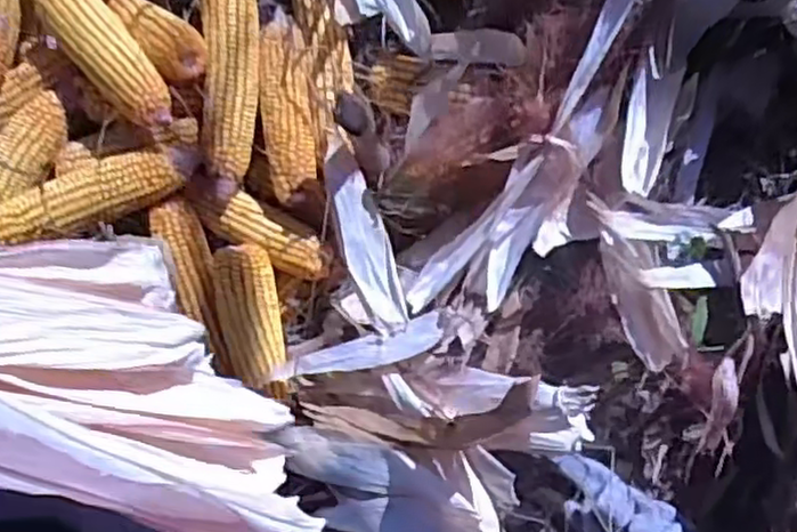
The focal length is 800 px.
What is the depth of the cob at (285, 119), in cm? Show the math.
Edge pixels: (275, 14), (295, 199)
Real size ≈ 17.3 cm
Size in the image = √((295 - 275)² + (199 - 14)²) = 186 px
Depth = focal length × real size / size in the image = 800 × 17.3 / 186 = 74.4 cm
